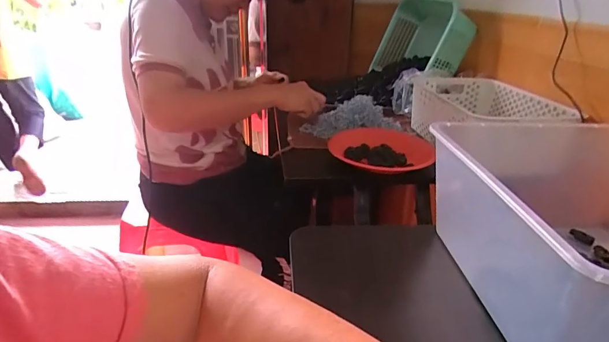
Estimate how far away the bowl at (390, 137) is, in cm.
74.6
